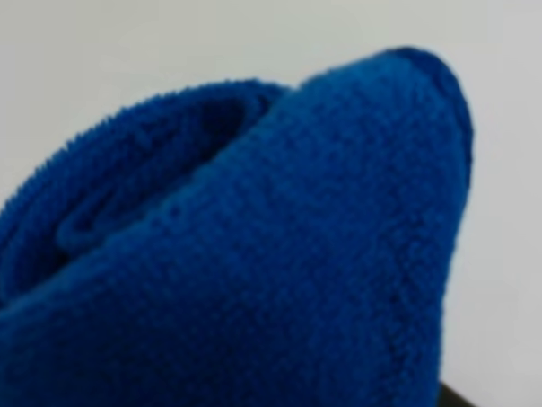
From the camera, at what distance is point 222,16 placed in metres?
0.233

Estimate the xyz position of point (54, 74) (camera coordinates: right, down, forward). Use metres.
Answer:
(-0.081, -0.049, 0.206)

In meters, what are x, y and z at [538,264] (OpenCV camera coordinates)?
(0.127, 0.029, 0.261)

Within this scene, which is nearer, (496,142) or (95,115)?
(95,115)

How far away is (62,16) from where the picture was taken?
212 mm

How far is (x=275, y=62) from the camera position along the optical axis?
23.7 cm

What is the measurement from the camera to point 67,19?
0.212 meters

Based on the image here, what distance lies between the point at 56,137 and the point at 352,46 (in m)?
0.134

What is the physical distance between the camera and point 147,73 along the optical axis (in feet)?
0.716

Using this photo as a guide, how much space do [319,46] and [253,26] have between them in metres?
0.031

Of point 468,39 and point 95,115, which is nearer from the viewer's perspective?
point 95,115

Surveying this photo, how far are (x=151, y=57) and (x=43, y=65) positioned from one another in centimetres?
4.0

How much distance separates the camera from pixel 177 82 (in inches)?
8.72

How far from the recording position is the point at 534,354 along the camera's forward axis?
9.90 inches

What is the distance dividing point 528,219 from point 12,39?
0.779 ft

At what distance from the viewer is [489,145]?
263 millimetres

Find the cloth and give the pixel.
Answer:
(257, 256)
